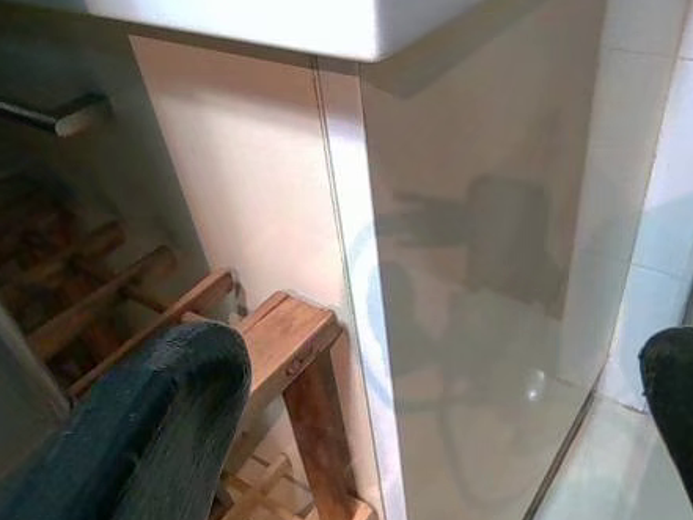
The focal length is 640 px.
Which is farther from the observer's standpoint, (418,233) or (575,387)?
(575,387)

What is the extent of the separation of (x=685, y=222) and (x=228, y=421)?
81.4 centimetres

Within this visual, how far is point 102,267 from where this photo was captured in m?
0.463

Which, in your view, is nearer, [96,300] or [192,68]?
[192,68]

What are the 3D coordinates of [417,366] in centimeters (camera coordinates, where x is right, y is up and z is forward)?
(4.1, -6.2, 36.4)

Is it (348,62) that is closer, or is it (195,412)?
(195,412)

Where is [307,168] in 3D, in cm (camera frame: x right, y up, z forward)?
(-1.6, 3.8, 27.5)

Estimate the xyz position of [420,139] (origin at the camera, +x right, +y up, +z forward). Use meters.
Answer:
(0.032, 0.051, 0.270)

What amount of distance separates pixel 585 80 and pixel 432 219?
19.9 cm

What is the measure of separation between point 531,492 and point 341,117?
72.0cm

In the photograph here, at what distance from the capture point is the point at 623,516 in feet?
2.690

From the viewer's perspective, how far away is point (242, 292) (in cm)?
38.6

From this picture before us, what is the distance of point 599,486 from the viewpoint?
85.0 centimetres

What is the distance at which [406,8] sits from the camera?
20.8 centimetres

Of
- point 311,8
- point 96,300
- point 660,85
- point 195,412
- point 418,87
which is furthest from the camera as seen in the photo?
point 660,85

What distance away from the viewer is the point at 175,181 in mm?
351

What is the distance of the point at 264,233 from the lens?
33.1 centimetres

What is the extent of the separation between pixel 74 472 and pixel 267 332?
0.872ft

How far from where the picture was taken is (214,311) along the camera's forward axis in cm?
39.8

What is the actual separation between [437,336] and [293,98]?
17.8cm

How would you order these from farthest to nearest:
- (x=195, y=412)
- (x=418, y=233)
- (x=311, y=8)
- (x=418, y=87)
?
(x=418, y=233)
(x=418, y=87)
(x=311, y=8)
(x=195, y=412)

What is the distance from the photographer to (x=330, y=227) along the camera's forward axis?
0.952ft

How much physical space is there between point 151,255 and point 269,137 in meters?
0.185
